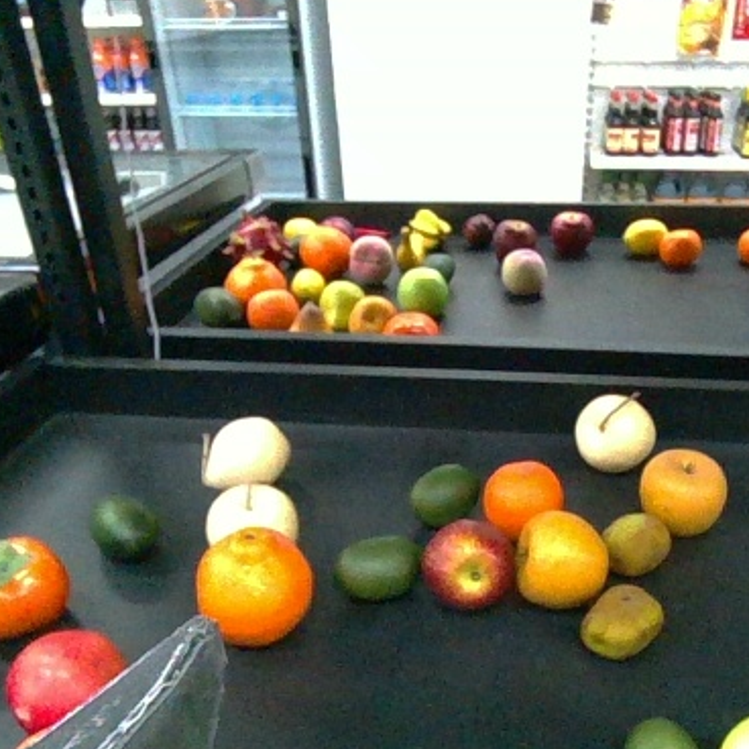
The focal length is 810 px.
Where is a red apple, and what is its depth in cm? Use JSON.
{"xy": [469, 558], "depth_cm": 71.1}
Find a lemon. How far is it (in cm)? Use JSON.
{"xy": [646, 235], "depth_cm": 179.1}
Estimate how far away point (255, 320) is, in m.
1.323
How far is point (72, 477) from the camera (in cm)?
93.9
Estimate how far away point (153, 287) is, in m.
1.307
